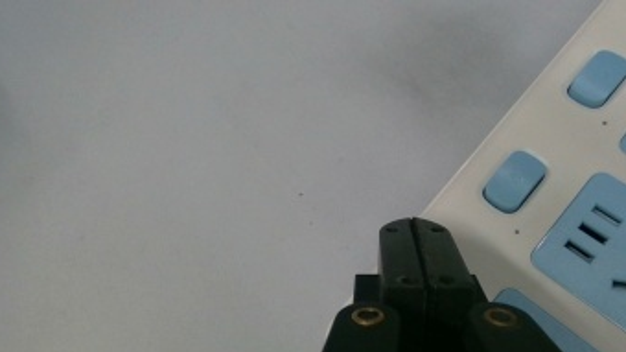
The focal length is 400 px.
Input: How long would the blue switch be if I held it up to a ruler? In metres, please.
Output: 0.018 m.
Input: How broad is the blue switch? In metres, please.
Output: 0.012 m.
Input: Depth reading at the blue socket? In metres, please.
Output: 0.103 m.
